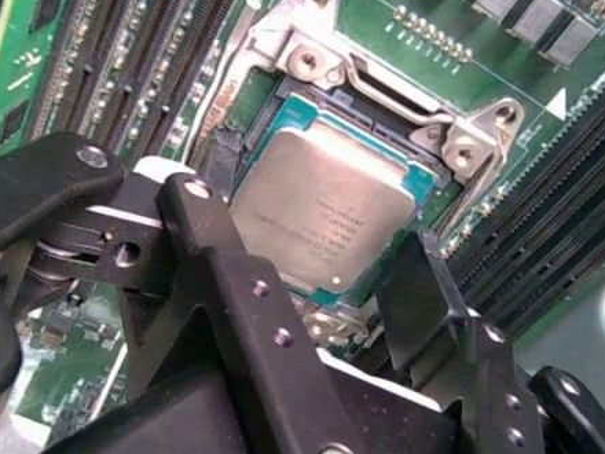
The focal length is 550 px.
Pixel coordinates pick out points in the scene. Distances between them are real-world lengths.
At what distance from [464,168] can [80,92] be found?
0.098m

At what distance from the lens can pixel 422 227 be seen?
0.521 feet

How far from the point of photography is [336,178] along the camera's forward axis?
14.1 centimetres

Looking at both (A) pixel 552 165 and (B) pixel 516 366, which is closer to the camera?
(B) pixel 516 366

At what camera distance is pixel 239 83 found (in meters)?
0.134

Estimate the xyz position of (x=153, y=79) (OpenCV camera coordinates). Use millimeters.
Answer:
(-37, -37, 134)

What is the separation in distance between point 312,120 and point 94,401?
0.140 metres

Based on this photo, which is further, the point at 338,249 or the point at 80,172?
the point at 338,249

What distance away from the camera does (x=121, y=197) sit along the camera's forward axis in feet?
0.334

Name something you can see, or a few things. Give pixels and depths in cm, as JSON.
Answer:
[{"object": "cpu", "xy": [334, 222], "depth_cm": 14.8}]

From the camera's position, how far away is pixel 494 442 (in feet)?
0.264

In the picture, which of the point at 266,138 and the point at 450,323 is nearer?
the point at 450,323

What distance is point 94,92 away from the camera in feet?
0.434

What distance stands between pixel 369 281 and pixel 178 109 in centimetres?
7.6

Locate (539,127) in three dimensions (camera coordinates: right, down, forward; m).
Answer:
(0.061, -0.026, 0.142)

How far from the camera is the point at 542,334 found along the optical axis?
0.181 meters

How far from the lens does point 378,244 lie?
6.02 inches

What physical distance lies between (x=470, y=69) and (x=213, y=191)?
0.231ft
